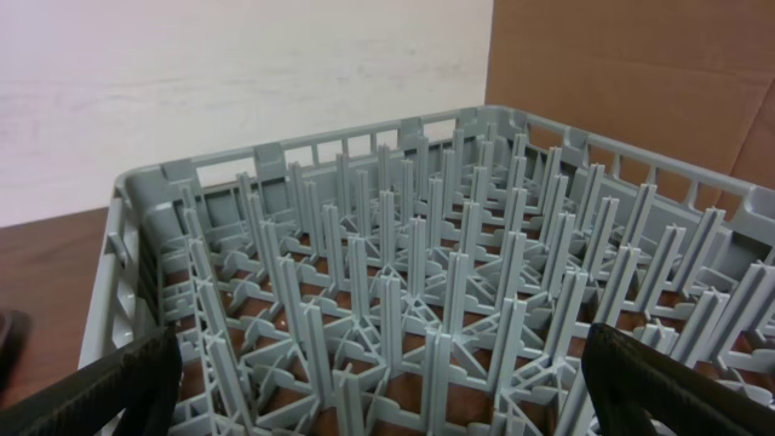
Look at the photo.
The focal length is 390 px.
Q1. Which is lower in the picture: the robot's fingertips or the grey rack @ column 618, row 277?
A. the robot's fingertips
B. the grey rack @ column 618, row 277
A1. A

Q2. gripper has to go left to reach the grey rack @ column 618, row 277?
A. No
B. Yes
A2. A

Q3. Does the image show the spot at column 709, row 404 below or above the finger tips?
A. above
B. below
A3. B

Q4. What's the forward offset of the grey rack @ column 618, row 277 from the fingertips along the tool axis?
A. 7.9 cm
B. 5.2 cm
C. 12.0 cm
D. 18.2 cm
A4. D

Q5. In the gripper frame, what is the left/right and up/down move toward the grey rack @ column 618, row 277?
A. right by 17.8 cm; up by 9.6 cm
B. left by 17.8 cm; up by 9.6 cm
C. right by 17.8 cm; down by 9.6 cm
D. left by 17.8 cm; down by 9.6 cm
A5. C

